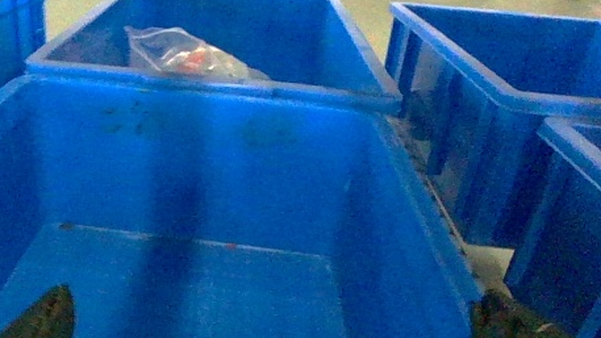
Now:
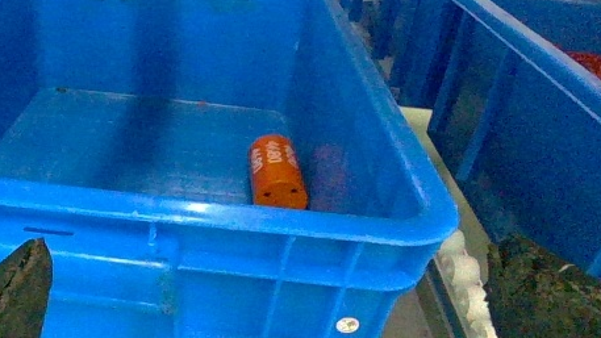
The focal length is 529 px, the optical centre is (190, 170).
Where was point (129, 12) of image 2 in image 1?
[147, 145]
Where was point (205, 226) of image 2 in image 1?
out of view
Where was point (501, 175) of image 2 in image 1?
out of view
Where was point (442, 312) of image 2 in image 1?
out of view
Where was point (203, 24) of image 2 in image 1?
[234, 159]
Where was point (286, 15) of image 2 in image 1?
[334, 151]
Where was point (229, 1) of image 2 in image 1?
[266, 135]
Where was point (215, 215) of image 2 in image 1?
out of view
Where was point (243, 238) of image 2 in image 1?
out of view
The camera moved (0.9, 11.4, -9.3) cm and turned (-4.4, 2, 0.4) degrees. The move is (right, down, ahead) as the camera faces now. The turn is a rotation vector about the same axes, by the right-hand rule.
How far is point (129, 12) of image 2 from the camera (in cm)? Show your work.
Same point in image 1: (147, 145)
Lens distortion: small
Without the rotation = (147, 145) rotated by (4.4, -2, -0.4) degrees = (128, 104)
Parallax in y = 104 - 12 = 92 px
Pixels from centre = 104 - 170 = -66 px
Depth = (focal length × move down - pixels from centre × move ahead) / parallax = (529 × 11.4 - (-66) × (-9.3)) / 92 = (6030.6 - 613.8) / 92 = 5416.8 / 92 = 58.9 cm
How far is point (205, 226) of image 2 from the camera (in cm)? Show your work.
Same point in image 1: out of view, so can't triangulate
Estimated depth ≈ 20.2 cm
